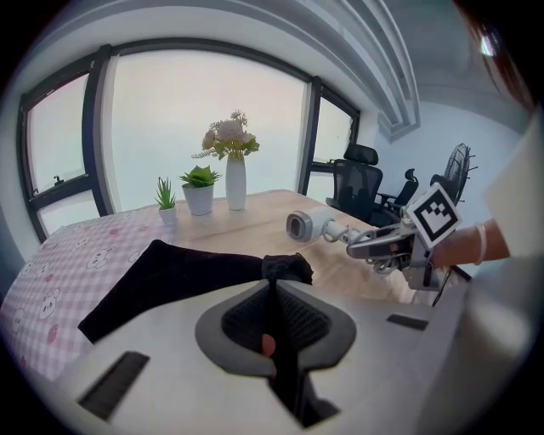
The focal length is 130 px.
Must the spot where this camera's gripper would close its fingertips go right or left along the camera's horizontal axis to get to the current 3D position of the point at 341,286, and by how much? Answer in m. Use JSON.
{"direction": "right", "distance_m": 0.122}

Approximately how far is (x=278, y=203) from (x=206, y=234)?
0.344 metres

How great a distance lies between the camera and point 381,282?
206 millimetres

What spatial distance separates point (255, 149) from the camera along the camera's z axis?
378 mm

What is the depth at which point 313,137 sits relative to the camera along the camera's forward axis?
109.3 cm

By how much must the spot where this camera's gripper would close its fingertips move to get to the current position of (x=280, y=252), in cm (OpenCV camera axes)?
(1.1, 2.7, 17.3)

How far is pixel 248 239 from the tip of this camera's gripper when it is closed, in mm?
218

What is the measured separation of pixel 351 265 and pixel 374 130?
6.550 feet

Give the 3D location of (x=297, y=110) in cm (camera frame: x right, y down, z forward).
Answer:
(24.7, -101.0, 98.7)

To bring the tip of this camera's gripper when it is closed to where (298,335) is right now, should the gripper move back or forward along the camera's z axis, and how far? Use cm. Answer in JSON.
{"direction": "back", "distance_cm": 3.8}

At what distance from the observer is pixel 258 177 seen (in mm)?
1096

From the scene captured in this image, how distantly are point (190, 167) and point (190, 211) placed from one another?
1.907ft

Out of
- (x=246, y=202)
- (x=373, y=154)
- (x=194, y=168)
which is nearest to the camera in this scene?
(x=194, y=168)

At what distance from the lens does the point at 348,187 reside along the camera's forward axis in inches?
44.60

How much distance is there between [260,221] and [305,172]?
1.010m

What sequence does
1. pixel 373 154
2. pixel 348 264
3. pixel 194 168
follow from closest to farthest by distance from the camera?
pixel 348 264 < pixel 194 168 < pixel 373 154

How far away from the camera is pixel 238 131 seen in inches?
12.43

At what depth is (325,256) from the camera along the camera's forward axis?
0.281 metres

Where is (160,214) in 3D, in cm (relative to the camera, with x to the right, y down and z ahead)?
(-33.7, -0.8, 31.7)

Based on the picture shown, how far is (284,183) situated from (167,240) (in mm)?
1142

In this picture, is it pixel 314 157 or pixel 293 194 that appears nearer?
pixel 293 194

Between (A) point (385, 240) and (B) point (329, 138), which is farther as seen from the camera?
(B) point (329, 138)

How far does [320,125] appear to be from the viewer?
3.741ft

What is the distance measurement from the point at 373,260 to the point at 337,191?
1.118m

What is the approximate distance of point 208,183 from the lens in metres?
0.379

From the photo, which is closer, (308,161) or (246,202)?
(246,202)

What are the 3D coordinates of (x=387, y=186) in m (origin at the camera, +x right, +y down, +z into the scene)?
(2.185, -0.582, 1.909)
